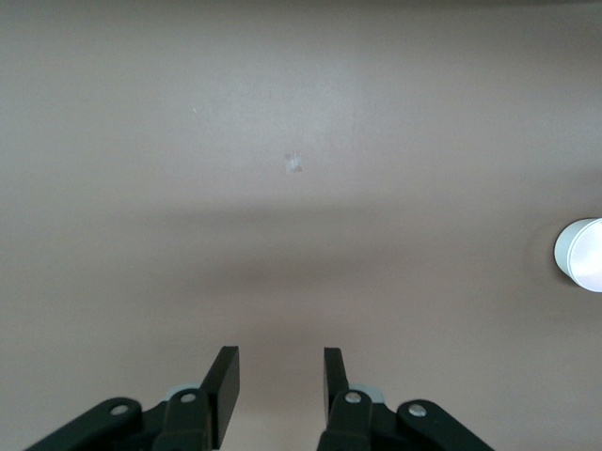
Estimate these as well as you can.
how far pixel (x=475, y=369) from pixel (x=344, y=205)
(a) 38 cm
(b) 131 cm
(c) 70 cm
a
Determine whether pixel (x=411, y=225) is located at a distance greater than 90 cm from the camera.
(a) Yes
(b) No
b
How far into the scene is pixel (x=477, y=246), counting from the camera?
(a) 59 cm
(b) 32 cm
a
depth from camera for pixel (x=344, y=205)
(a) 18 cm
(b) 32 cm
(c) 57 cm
c
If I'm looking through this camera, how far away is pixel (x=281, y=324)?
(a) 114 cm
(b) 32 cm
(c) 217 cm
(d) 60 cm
d
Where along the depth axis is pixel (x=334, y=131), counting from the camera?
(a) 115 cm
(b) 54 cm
b
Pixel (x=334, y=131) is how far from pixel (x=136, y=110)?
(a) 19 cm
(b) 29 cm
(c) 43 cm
b
